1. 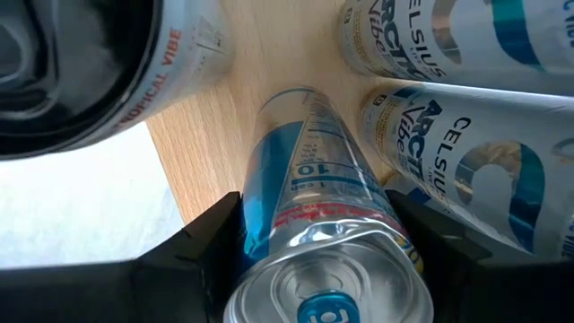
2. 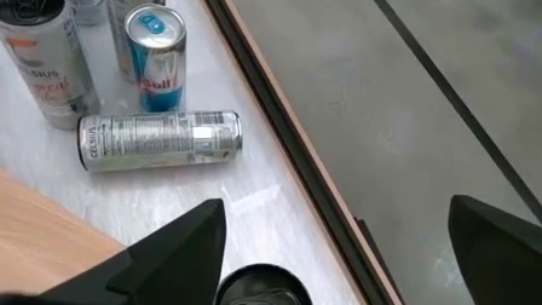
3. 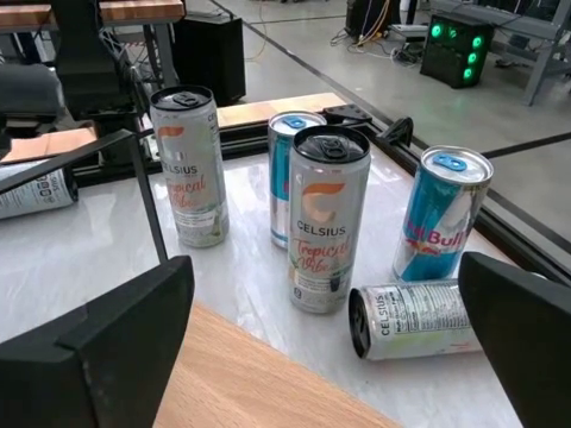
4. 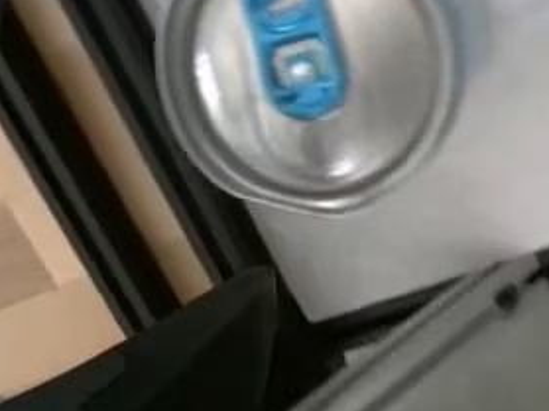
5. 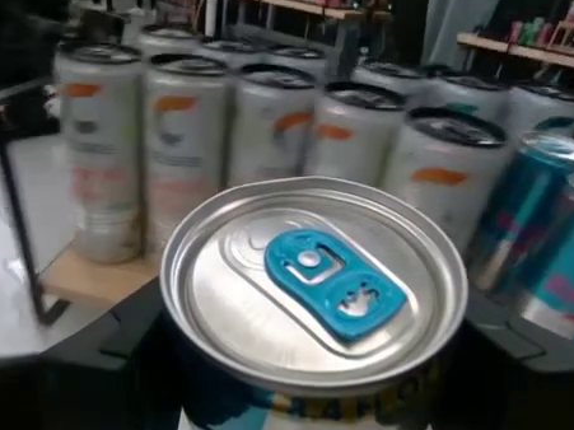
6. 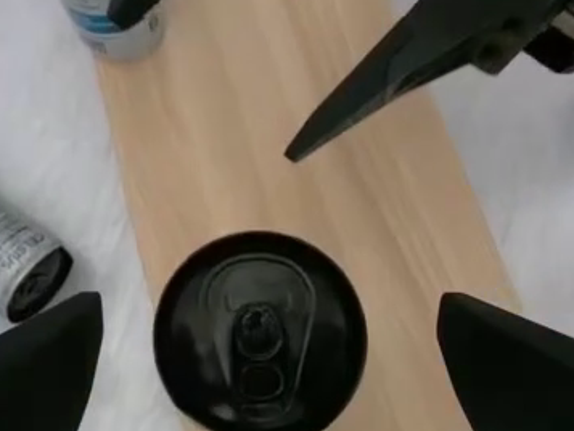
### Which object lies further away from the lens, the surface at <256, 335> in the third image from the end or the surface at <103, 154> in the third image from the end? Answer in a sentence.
Of the surface at <256, 335> in the third image from the end and the surface at <103, 154> in the third image from the end, the one sitting further away is the surface at <103, 154> in the third image from the end.

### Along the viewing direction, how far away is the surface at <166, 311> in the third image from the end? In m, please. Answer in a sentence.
In camera coordinates, the surface at <166, 311> in the third image from the end has a depth of 0.315 m.

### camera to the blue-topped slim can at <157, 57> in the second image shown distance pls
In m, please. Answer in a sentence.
From where the picture was taken, the blue-topped slim can at <157, 57> in the second image shown is about 0.355 m away.

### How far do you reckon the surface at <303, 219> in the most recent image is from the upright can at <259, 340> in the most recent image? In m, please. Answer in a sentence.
A straight line from the surface at <303, 219> in the most recent image to the upright can at <259, 340> in the most recent image would be 0.177 m long.

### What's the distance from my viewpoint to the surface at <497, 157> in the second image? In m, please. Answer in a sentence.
The depth at the surface at <497, 157> in the second image is 1.627 m.

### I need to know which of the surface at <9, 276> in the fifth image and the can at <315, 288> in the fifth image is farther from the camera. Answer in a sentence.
From the camera's viewpoint, the farther of the surface at <9, 276> in the fifth image and the can at <315, 288> in the fifth image is the surface at <9, 276> in the fifth image.

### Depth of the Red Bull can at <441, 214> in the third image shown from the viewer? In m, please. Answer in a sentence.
The camera's distance to the Red Bull can at <441, 214> in the third image shown comes out to 0.289 m.

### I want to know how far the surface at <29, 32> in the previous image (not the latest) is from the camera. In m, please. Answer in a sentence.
The distance from the camera to the surface at <29, 32> in the previous image (not the latest) is 0.388 m.

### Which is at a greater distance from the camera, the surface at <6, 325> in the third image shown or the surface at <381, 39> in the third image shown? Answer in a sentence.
Ranking the surface at <6, 325> in the third image shown and the surface at <381, 39> in the third image shown by depth, the farther comes out as the surface at <381, 39> in the third image shown.

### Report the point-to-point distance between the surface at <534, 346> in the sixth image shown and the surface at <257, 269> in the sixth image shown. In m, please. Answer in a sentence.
The distance separating the surface at <534, 346> in the sixth image shown and the surface at <257, 269> in the sixth image shown is roughly 0.069 m.

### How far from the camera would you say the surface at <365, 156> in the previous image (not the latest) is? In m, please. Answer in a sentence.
Measured from the camera, the surface at <365, 156> in the previous image (not the latest) is 0.256 m away.

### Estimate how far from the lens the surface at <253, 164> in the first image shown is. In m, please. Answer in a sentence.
The range from the camera to the surface at <253, 164> in the first image shown is 0.109 m.

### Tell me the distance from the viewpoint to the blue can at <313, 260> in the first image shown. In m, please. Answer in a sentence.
The estimated depth of the blue can at <313, 260> in the first image shown from the camera is 0.070 m.

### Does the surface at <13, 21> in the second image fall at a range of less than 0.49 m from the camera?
yes

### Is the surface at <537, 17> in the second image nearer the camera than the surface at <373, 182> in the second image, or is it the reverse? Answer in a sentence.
Comparing how far the surface at <537, 17> in the second image and the surface at <373, 182> in the second image are from the camera, the nearer is the surface at <373, 182> in the second image.

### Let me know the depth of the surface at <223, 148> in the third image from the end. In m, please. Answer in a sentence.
The camera's distance to the surface at <223, 148> in the third image from the end comes out to 0.256 m.

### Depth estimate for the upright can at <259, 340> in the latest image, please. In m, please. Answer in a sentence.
Looking through the camera, the upright can at <259, 340> in the latest image is about 0.129 m away.

